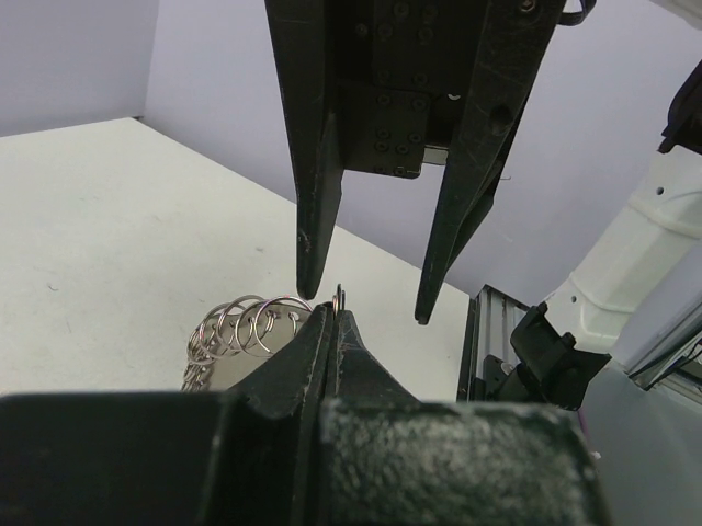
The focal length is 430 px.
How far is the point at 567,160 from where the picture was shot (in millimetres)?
660

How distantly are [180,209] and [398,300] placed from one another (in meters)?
0.342

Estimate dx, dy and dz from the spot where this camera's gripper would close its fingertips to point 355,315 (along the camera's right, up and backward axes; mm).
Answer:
(15, -46, -426)

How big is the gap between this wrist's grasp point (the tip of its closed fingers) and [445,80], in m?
0.099

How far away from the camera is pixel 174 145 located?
0.775 metres

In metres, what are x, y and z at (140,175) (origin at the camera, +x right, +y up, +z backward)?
(-0.314, 0.139, -0.647)

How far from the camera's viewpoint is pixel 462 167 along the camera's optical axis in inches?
5.89

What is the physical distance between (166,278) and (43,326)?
0.437 feet

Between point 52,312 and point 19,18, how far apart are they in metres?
0.423

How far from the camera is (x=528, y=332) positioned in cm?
46.3

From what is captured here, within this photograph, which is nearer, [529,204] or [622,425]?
[622,425]

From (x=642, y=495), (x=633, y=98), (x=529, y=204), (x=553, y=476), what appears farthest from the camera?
(x=529, y=204)

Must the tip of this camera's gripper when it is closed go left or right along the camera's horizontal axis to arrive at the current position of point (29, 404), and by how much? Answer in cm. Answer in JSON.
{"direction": "left", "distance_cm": 2.0}

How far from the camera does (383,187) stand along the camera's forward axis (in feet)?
2.504

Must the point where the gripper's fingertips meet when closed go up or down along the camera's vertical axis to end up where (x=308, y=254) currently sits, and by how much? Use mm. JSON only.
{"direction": "up", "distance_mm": 22}

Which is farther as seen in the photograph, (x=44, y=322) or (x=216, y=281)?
(x=216, y=281)

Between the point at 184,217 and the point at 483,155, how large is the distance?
53.3 centimetres

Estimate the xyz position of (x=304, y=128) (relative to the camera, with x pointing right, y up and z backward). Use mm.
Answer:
(-16, 51, -157)

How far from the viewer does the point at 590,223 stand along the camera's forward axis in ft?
2.254

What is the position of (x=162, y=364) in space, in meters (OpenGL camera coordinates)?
(-0.172, -0.089, -0.397)

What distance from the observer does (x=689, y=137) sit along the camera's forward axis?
34.1 cm

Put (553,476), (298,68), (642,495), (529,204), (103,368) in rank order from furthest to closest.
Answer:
(529,204) > (642,495) > (103,368) > (298,68) > (553,476)

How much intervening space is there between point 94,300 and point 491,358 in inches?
19.41

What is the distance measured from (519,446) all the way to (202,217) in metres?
0.636

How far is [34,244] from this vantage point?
45.4cm

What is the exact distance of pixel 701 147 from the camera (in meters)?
0.336

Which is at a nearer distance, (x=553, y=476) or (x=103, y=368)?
(x=553, y=476)
